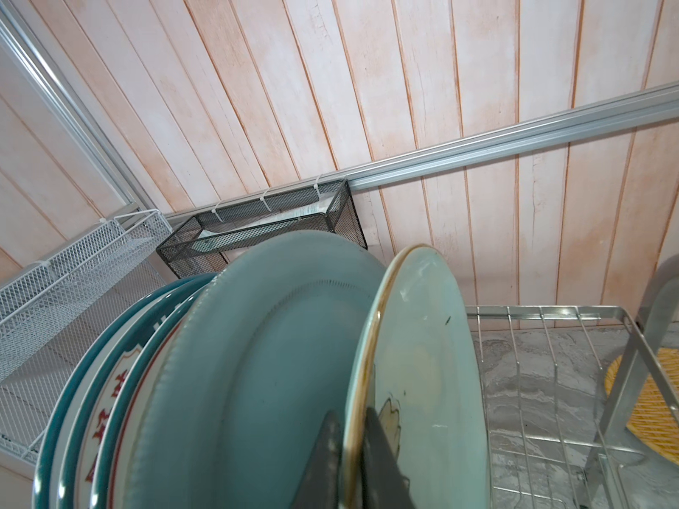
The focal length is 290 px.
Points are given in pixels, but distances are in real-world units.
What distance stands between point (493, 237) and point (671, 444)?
34.5 cm

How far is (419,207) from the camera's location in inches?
20.19

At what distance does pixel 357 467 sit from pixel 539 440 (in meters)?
0.510

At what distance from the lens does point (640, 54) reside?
1.108ft

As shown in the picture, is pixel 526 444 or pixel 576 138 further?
pixel 526 444

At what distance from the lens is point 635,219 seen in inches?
17.03

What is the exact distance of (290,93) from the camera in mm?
465

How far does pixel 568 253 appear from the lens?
486mm

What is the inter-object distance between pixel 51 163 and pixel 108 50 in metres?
0.208

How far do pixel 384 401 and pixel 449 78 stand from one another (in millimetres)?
420

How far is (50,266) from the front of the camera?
473mm

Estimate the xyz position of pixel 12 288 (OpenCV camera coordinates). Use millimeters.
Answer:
(-473, 46, 431)

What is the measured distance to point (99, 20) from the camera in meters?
0.469

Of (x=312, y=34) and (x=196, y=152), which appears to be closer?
(x=312, y=34)

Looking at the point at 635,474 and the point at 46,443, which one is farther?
the point at 635,474

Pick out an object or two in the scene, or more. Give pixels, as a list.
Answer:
- grey-blue plate (269, 352)
- pale green plate (427, 352)

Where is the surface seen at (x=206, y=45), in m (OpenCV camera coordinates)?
(-0.203, -0.300, 0.455)

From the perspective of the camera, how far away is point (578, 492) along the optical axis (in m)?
0.334
